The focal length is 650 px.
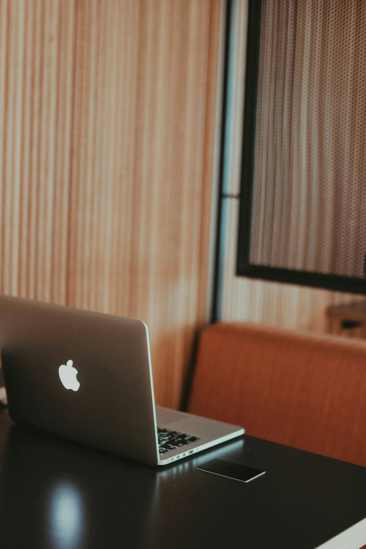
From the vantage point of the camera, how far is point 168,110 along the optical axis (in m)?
2.26

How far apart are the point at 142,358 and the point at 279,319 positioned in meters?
1.36

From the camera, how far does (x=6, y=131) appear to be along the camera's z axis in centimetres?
182

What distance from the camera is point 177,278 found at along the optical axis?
2.36 metres

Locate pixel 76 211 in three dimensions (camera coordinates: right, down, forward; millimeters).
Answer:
(-334, -197, 2025)

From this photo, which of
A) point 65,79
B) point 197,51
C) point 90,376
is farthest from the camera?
point 197,51

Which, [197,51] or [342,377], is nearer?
[342,377]

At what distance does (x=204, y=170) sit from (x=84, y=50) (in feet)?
2.12

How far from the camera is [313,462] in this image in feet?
4.36

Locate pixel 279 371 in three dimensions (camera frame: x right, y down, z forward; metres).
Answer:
(0.31, 0.31, 2.08)

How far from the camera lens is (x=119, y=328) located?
119 cm

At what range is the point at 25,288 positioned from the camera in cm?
191

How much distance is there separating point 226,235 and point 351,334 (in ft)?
1.94

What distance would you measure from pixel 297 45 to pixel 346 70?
21 centimetres

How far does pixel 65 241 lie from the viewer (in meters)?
2.01

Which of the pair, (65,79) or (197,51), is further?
(197,51)

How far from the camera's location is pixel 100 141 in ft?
6.78

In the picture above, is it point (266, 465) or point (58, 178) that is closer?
point (266, 465)

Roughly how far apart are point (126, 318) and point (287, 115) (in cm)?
122

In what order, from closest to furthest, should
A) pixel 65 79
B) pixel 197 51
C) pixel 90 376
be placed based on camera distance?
pixel 90 376, pixel 65 79, pixel 197 51

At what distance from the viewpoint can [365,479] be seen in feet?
4.08

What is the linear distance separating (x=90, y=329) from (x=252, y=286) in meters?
1.32

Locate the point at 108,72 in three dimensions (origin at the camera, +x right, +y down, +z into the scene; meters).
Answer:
(-0.24, -0.64, 2.06)
